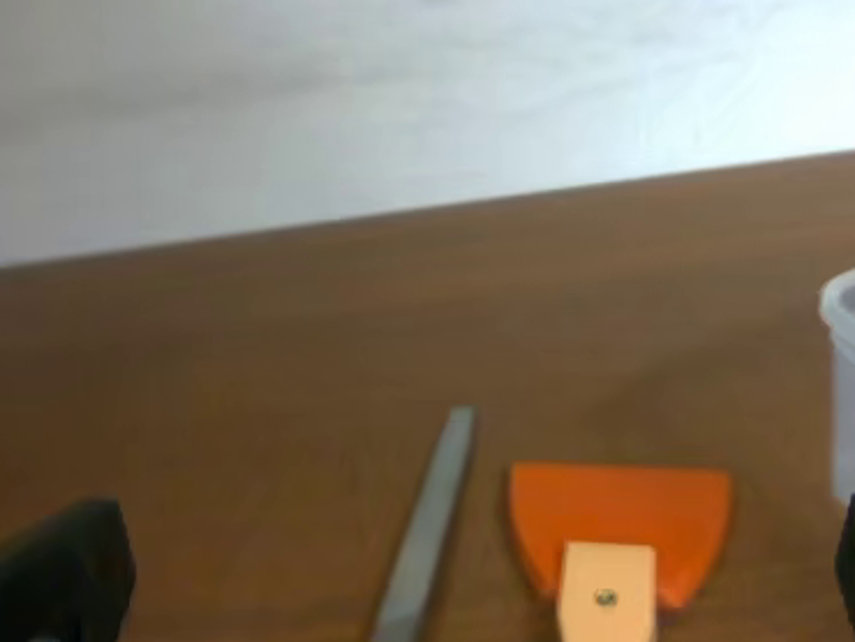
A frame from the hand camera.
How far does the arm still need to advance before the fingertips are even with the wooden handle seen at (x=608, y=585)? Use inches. ~5.0 in.
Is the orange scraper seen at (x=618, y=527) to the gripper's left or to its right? Right.
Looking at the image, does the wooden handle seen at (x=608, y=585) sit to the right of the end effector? Yes.
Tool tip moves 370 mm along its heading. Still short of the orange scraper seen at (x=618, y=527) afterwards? No.
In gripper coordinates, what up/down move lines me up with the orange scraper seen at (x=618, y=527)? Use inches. 6.4 in down.
